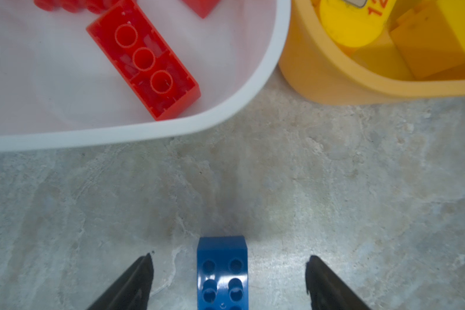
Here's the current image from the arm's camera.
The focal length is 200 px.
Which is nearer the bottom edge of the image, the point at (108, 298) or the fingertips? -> the point at (108, 298)
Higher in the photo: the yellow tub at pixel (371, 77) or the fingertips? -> the yellow tub at pixel (371, 77)
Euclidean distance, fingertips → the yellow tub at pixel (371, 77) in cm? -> 9.9 centimetres
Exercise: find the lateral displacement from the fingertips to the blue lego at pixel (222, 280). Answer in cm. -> 0.3 centimetres to the left
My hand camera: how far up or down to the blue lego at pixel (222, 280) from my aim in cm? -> 3.0 centimetres down
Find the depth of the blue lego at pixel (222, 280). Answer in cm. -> 12.0 centimetres
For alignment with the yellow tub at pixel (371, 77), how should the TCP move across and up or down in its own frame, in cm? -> 5.7 centimetres to the right and 7.8 centimetres up
